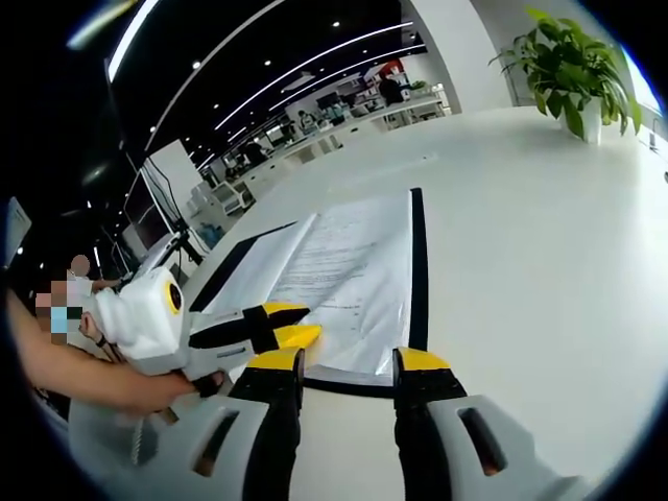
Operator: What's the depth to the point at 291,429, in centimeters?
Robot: 5.5 centimeters
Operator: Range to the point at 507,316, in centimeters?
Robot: 13.4 centimeters
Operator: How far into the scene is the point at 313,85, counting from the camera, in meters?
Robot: 4.876 meters
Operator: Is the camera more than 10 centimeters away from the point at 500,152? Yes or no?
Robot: yes
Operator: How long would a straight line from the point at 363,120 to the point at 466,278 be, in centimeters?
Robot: 236.2 centimeters
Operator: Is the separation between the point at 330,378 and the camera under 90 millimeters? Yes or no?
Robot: no
